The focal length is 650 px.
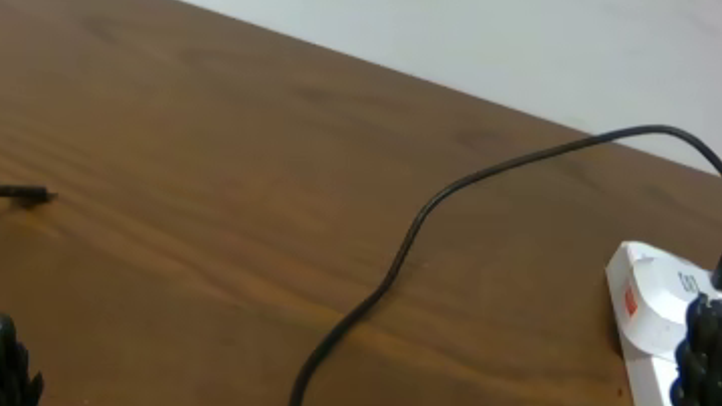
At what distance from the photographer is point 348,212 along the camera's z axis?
0.408 meters

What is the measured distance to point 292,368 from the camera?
0.303 m

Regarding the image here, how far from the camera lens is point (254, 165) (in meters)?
0.424

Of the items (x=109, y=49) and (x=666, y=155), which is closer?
(x=109, y=49)

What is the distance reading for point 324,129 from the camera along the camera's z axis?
481 millimetres

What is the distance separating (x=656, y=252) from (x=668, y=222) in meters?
0.129

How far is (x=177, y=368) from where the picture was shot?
287 millimetres

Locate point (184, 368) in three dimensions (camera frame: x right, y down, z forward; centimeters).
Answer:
(-7.7, 7.2, 28.8)

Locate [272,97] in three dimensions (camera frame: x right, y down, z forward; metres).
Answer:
(-0.069, -0.083, 0.504)

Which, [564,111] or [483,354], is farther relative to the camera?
[564,111]

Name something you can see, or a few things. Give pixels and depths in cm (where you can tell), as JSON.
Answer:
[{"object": "cable", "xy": [389, 270]}, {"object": "socket", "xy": [664, 328], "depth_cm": 33.6}]

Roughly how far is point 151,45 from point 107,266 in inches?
10.37

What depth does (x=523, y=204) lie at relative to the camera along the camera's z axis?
461 millimetres

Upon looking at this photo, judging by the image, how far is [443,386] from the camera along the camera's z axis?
12.42 inches

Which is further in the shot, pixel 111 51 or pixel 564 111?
pixel 564 111

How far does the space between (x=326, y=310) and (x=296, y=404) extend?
0.197 ft

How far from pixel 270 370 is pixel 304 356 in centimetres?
1.9

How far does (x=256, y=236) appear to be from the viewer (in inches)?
14.57
